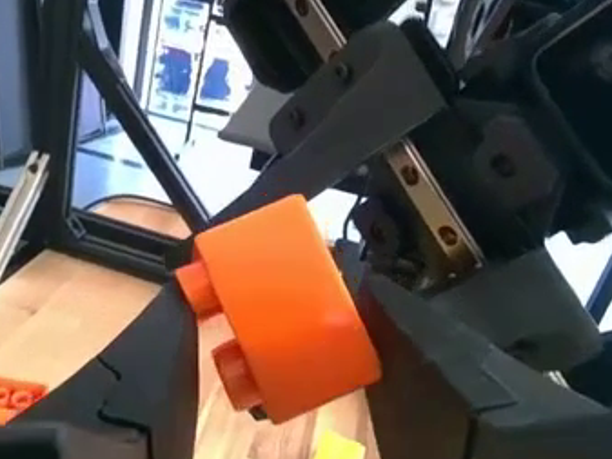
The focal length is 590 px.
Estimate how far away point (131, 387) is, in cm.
6.7
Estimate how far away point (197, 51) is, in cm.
341.1
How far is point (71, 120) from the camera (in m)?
0.571
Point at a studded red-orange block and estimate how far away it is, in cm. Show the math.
Pixel: (295, 360)
Edge pixels: (234, 221), (316, 407)
Apparent size = sqrt((316 - 234)**2 + (407 - 221)**2) = 203 px
True size ~ 3.2 cm
Depth = focal length * true size / apparent size = 590 * 3.2 / 203 = 9.3 cm
